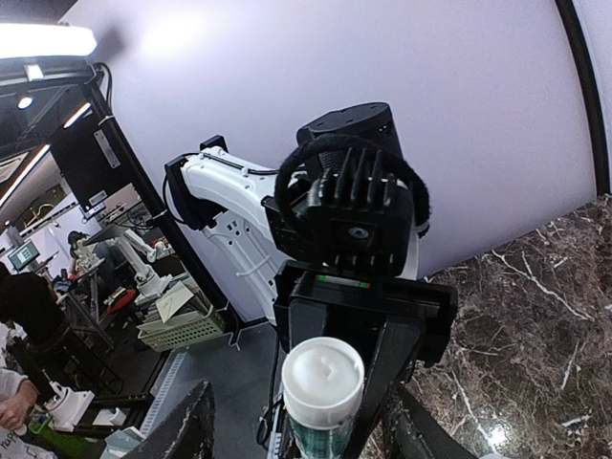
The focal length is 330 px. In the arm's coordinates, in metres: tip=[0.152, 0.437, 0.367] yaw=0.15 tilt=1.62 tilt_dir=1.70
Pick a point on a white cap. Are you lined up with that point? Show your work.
White cap: pixel (323, 372)
Spot straight below the gripper: (336, 444)
Error right in the picture: about 0.014 m (as if seen from straight overhead; perspective puts the point's pixel left of the landing spot)
Error up in the picture: about -0.007 m (as if seen from straight overhead; perspective puts the point's pixel above the landing spot)
Picture right, in the arm's axes = (cos(yaw), sin(yaw)) = (cos(0.15), sin(0.15)) = (0.989, 0.149)
Picture up, in the arm's axes = (-sin(yaw), cos(yaw)) = (-0.149, 0.989)
Move = error right * picture right + error up * picture up = 0.014 * (0.989, 0.149) + (-0.007) * (-0.149, 0.989) = (0.015, -0.005) m
Target = tip + move = (0.152, 0.437) + (0.015, -0.005) = (0.167, 0.432) m
Length of the move = sqrt(0.015^2 + (-0.005)^2) = 0.016 m
Lined up (within 0.02 m)? 0.016 < 0.02, so yes
